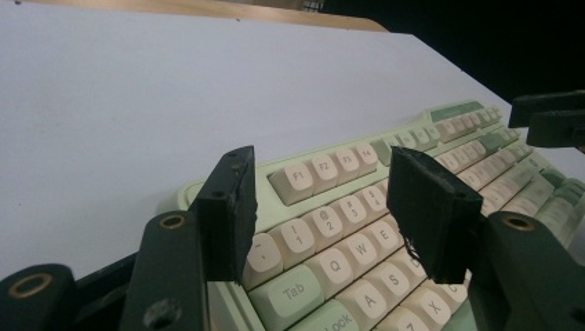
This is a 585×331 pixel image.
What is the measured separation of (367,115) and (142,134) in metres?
0.208

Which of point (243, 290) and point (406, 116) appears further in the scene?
point (406, 116)

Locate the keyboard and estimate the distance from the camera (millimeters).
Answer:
[455, 138], 262 millimeters

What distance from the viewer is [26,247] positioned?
0.404 feet

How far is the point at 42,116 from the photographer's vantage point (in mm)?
169

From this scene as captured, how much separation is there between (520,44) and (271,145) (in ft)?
2.064

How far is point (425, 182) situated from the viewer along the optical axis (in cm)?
8.3

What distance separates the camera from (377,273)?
13.7cm

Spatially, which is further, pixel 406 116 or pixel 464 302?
pixel 406 116

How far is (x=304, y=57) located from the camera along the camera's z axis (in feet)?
1.130

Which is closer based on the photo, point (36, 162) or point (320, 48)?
point (36, 162)

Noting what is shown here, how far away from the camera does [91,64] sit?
213 millimetres

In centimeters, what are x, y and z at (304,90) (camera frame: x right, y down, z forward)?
(1.1, -7.3, 29.2)

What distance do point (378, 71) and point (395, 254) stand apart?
30.2cm

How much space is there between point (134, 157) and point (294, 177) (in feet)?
0.312

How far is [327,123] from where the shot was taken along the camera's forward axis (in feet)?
0.873

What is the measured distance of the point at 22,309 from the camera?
4.8 centimetres

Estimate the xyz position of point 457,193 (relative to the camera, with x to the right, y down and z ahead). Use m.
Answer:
(0.040, 0.007, 0.072)
